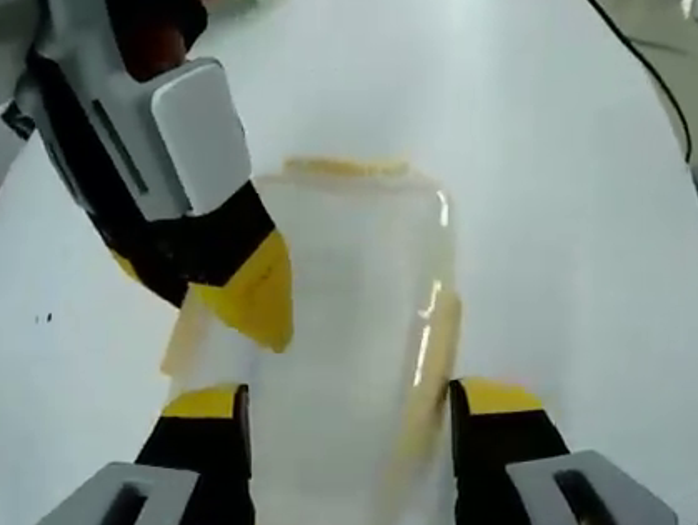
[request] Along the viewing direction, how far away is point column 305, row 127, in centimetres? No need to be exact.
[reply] ~28 centimetres
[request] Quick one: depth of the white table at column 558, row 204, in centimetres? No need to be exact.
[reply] ~20 centimetres
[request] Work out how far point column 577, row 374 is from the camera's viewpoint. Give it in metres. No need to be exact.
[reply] ~0.16 metres
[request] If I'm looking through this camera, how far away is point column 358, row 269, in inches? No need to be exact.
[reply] ~9 inches
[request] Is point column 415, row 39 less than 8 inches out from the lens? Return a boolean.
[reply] false
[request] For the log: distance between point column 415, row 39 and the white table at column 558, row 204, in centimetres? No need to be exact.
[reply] ~23 centimetres
